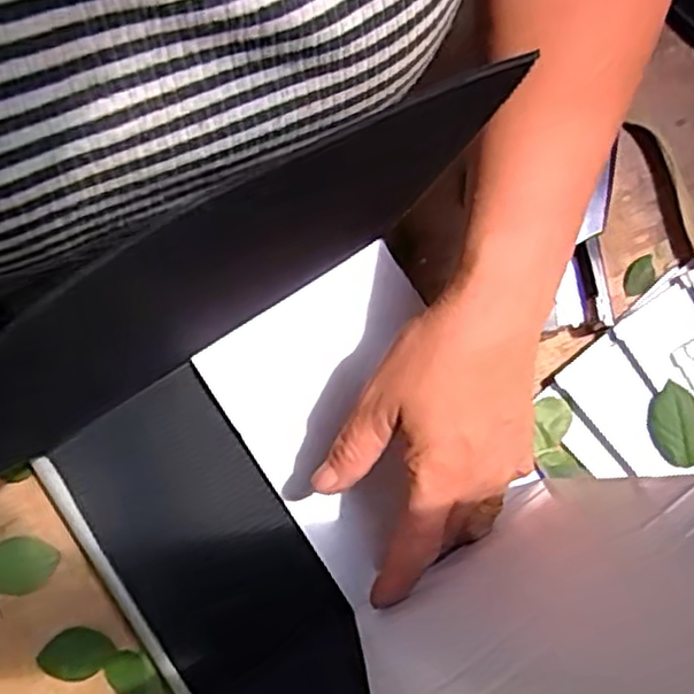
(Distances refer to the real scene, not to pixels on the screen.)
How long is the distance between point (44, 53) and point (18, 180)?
0.117ft

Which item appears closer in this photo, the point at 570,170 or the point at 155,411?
the point at 570,170

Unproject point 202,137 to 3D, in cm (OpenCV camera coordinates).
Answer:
(-4.3, -6.2, 23.2)

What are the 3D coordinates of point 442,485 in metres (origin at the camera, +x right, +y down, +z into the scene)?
(0.042, 0.060, 0.335)

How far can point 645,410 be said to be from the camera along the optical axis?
0.432 metres

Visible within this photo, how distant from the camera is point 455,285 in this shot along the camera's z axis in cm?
33.2

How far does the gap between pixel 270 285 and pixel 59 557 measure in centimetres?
18.7

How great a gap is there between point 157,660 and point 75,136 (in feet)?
0.944

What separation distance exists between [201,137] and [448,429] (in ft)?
0.535

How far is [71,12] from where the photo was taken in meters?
0.185

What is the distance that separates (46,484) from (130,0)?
288 mm

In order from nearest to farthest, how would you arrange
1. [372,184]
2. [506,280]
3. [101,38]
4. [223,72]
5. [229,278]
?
[101,38] → [223,72] → [506,280] → [372,184] → [229,278]

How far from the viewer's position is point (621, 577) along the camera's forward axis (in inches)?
13.18

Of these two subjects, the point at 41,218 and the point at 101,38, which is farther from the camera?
the point at 41,218

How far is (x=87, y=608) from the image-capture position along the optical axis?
0.419 metres

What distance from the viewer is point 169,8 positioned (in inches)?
7.68

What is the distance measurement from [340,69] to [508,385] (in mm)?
156

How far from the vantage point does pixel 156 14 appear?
7.65 inches

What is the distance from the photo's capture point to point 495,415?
33.3cm

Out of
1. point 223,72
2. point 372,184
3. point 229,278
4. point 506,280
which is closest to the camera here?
point 223,72

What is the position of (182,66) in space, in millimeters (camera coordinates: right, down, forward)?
(-44, -76, 212)

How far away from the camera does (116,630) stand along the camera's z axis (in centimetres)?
41.8

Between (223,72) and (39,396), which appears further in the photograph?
(39,396)
